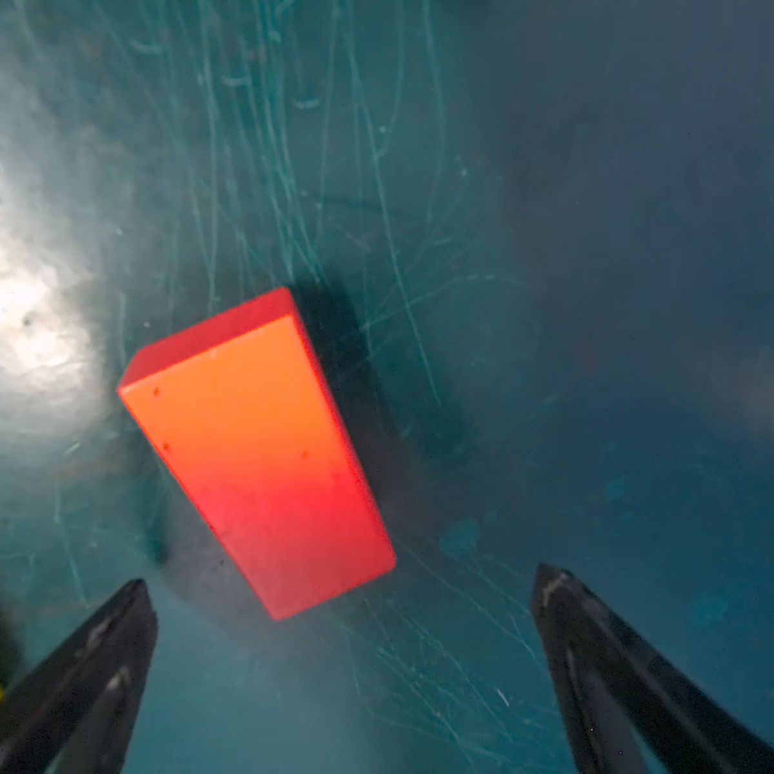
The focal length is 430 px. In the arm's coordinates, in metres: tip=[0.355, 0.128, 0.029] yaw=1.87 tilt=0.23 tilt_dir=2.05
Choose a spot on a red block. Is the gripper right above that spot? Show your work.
Red block: at (226, 396)
Where the gripper would land: (338, 555)
Offset right in the image ~ -0.023 m
Offset up in the image ~ 0.053 m
Image right, in the arm's axes = (cos(yaw), sin(yaw)) = (cos(1.87), sin(1.87)) = (-0.295, 0.956)
Image up, in the arm's axes = (-sin(yaw), cos(yaw)) = (-0.956, -0.295)
Move = offset right * image right + offset up * image up = -0.023 * (-0.295, 0.956) + 0.053 * (-0.956, -0.295) = (-0.044, -0.038) m
Target = tip + move = (0.355, 0.128) + (-0.044, -0.038) = (0.311, 0.090) m
Distance to move = sqrt((-0.044)**2 + (-0.038)**2) = 0.058 m
Lined up (within 0.02 m)? 0.058 >= 0.02, so no
